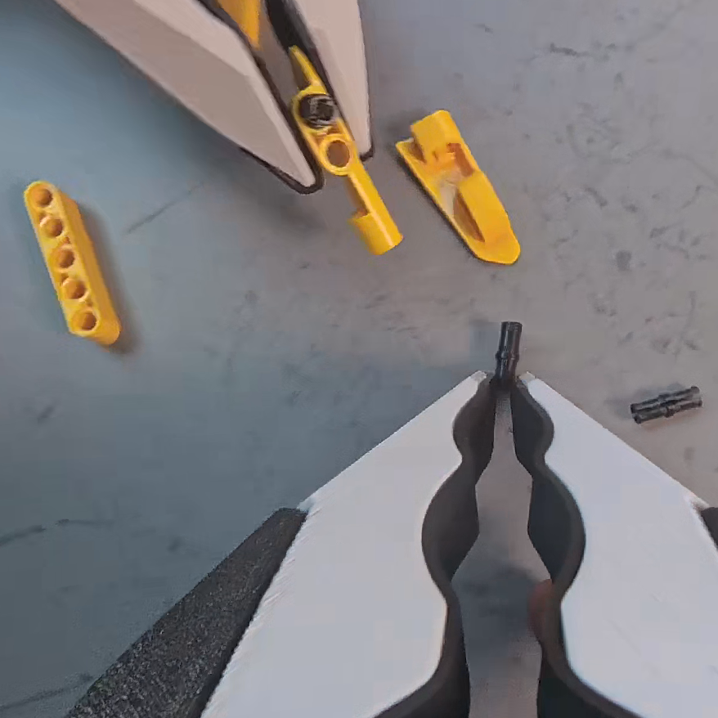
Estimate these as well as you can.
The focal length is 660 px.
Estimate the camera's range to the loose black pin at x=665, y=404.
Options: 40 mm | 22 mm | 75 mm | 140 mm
140 mm

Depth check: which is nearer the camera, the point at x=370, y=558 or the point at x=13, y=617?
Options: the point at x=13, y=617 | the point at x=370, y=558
the point at x=370, y=558

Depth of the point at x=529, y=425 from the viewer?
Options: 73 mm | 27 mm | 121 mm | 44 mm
121 mm

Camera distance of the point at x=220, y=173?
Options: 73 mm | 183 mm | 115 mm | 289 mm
183 mm

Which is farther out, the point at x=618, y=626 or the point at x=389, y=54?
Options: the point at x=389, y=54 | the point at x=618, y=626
the point at x=389, y=54

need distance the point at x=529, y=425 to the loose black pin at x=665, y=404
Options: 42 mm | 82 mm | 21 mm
42 mm

